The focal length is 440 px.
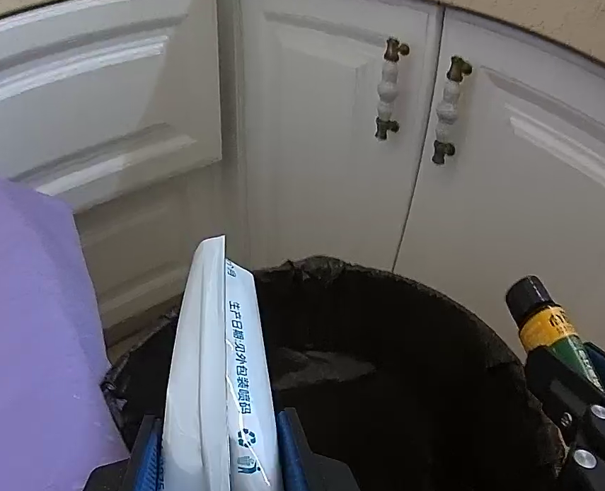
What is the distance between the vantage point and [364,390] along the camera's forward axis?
0.340m

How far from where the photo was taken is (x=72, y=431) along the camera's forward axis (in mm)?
117

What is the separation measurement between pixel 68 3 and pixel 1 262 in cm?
42.4

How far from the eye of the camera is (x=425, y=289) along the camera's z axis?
30.6cm

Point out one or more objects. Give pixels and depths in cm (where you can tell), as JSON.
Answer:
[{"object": "white sachet packet", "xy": [216, 411], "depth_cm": 9.5}, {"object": "black-lined trash bin", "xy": [396, 382], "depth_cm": 32.9}, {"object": "beige counter", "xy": [567, 8]}]

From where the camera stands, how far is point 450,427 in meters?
0.297

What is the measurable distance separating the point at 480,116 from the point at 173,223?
1.883 ft

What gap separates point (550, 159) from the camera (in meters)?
0.357

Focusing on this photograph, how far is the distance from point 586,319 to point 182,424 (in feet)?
1.396

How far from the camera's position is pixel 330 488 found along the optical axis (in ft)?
0.260

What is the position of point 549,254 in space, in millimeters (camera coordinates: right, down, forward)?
(252, -2, 389)

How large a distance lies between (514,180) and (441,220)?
0.364 ft

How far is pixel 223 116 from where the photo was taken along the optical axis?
729 mm

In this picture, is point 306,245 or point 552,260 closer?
point 552,260

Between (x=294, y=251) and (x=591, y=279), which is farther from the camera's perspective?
(x=294, y=251)

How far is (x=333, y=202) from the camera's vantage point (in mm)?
616

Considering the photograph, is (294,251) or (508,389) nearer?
(508,389)

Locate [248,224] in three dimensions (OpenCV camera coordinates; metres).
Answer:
(-0.100, -0.039, 0.808)
